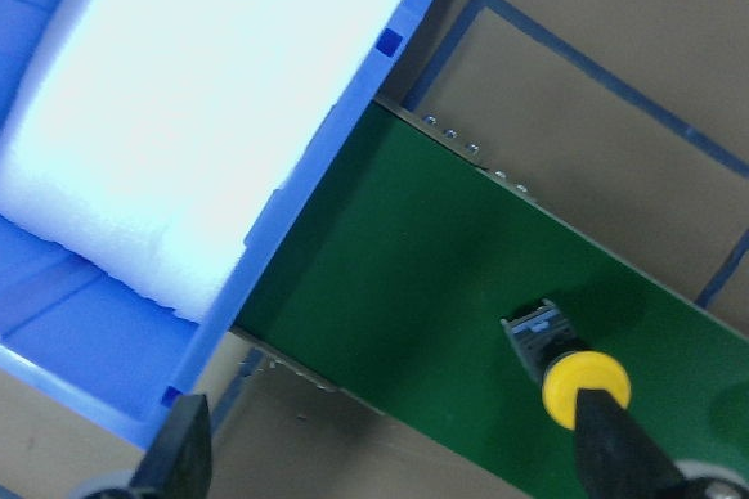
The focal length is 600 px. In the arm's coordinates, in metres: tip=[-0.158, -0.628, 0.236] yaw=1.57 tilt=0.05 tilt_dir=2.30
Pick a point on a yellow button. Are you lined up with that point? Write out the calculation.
Yellow button: pixel (584, 369)
Spot straight below the gripper: (353, 270)
Gap right in the image ≈ 0.108 m
Gap up in the image ≈ -0.040 m
Image right, in the arm's axes = (cos(yaw), sin(yaw)) = (cos(1.57), sin(1.57)) = (0.001, 1.000)
Image up, in the arm's axes = (-sin(yaw), cos(yaw)) = (-1.000, 0.001)
Move = gap right × image right + gap up × image up = 0.108 × (0.001, 1.000) + (-0.040) × (-1.000, 0.001) = (0.040, 0.108) m
New position = tip + move = (-0.158, -0.628) + (0.040, 0.108) = (-0.118, -0.520) m
Distance to move = √(0.040² + 0.108²) = 0.115 m
Lined up (within 0.02 m)? 0.115 ≥ 0.02, so no
